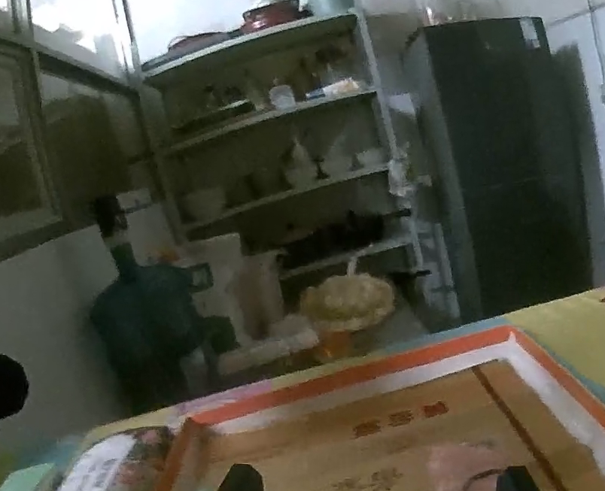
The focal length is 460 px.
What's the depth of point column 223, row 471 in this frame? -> approx. 13in
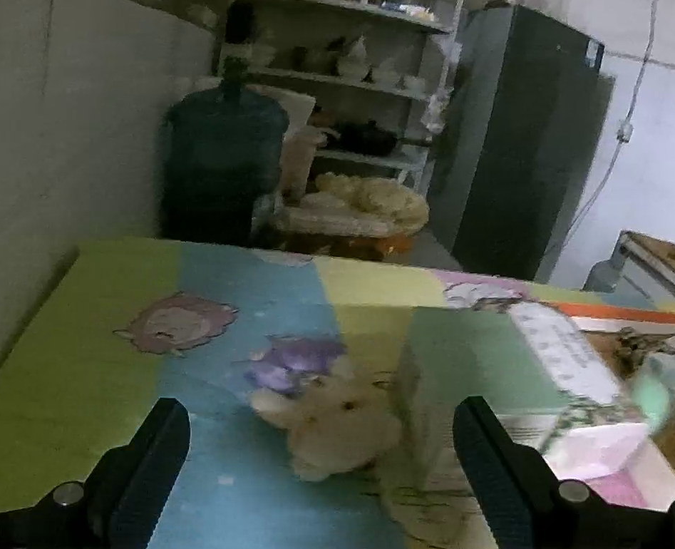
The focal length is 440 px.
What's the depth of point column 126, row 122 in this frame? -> approx. 21in
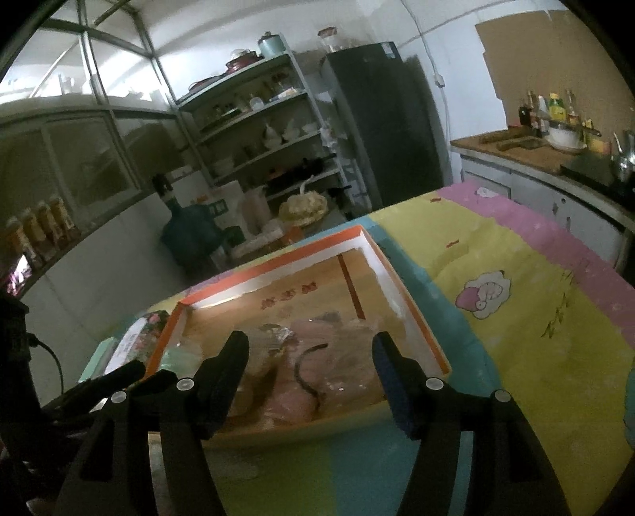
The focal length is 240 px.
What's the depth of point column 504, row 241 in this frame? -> approx. 8in
